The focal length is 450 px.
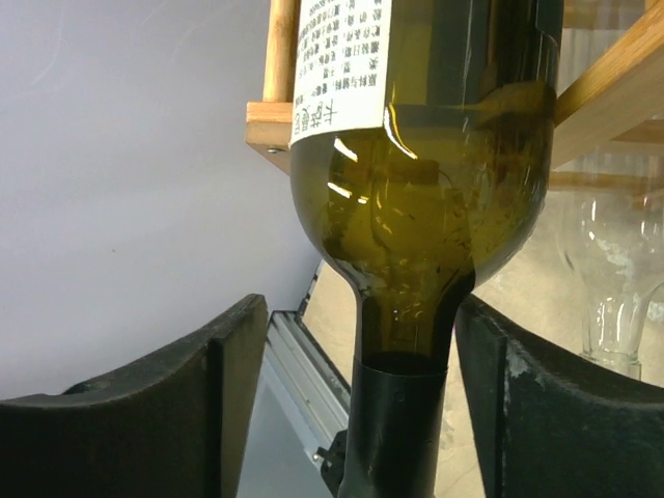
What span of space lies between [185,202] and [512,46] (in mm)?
429

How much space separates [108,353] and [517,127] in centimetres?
53.5

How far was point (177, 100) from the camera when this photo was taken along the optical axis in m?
0.428

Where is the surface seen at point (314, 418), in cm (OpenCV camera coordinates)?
(-2.0, 20.3, 53.8)

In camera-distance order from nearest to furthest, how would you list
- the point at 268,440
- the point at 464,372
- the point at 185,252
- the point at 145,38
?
the point at 464,372, the point at 145,38, the point at 185,252, the point at 268,440

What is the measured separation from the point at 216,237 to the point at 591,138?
1.452 feet

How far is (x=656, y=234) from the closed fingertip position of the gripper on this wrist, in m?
0.220

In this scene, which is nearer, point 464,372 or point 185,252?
point 464,372

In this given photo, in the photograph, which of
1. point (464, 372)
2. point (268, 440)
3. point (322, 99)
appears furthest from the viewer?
point (268, 440)

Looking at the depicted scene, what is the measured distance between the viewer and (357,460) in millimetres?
123

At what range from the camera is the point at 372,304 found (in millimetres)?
118

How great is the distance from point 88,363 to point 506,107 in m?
0.544

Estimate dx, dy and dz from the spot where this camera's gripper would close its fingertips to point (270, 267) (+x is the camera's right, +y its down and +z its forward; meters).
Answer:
(-0.087, 0.005, 0.430)

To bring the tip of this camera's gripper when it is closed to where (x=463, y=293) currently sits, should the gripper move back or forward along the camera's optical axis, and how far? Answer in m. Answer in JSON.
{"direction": "back", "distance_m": 0.033}

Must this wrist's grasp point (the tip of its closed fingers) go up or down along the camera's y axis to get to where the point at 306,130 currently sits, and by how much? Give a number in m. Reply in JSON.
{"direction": "up", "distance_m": 0.048}

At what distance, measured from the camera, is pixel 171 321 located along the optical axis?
1.786ft

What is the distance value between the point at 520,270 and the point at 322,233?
0.878 feet

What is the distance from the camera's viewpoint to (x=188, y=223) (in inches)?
19.44

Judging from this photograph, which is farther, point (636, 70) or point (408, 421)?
point (408, 421)

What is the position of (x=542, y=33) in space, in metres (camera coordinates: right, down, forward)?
(0.048, -0.049, 0.100)

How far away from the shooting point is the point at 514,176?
0.103 m

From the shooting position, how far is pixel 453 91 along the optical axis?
96 millimetres

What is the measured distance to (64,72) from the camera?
0.377 metres

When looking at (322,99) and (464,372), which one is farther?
(464,372)

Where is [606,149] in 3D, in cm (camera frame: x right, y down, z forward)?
(10.5, -3.8, 16.4)

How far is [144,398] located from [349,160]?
66 mm

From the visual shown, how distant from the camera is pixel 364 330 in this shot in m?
0.122
